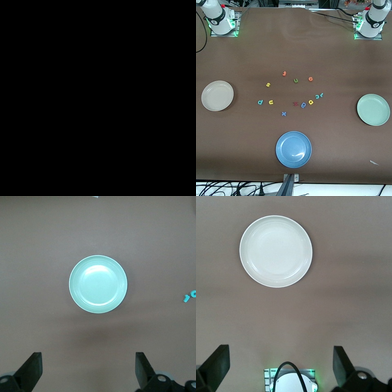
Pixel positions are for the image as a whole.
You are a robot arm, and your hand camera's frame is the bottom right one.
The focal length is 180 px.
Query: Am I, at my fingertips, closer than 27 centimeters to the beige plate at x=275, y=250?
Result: no
